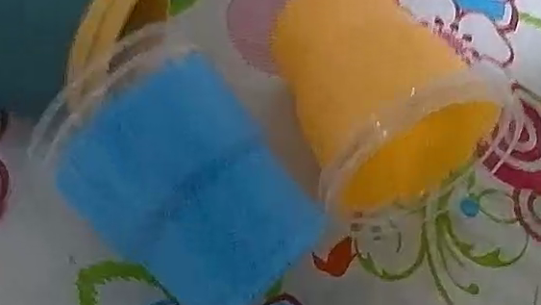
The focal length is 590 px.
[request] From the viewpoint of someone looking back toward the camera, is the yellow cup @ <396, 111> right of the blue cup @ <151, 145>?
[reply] No
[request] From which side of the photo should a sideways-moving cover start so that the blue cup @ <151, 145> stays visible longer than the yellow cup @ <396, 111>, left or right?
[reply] Right
